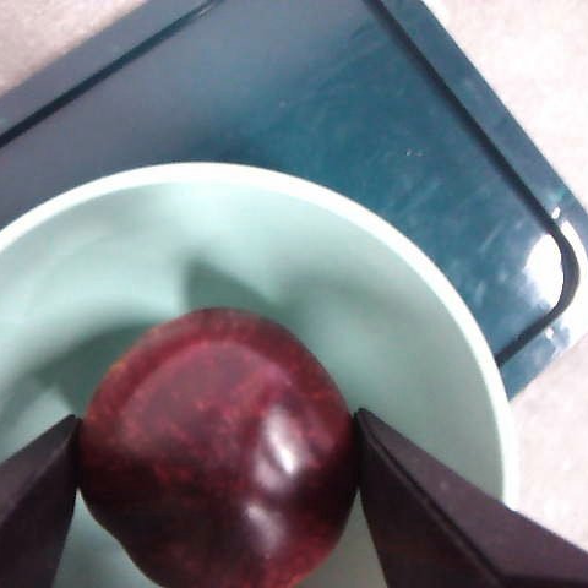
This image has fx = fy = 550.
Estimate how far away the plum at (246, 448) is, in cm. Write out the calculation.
True span ≈ 5.5 cm
Edge pixels: (80, 448), (354, 448)
Apparent span = 354 - 80 = 274 px
Depth = focal length * true span / apparent span = 550 * 5.5 / 274 = 11.0 cm
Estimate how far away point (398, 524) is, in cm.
9.7
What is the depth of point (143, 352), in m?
0.116
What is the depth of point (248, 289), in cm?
15.7
